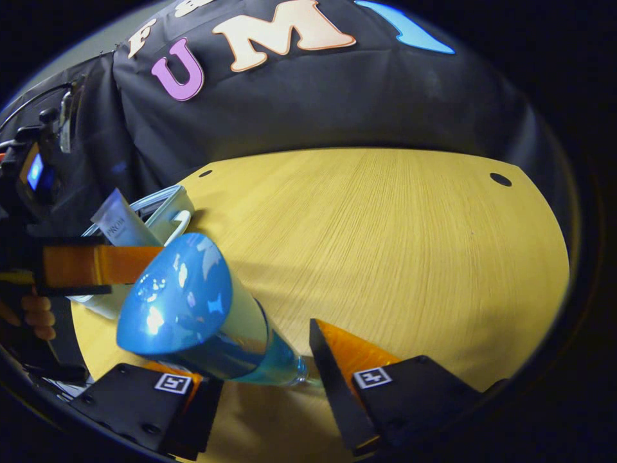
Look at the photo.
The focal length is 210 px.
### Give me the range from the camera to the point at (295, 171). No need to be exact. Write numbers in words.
Forty-eight centimetres

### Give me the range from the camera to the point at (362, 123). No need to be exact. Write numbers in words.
Forty-eight centimetres

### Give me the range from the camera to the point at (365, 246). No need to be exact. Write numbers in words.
Twenty-four centimetres

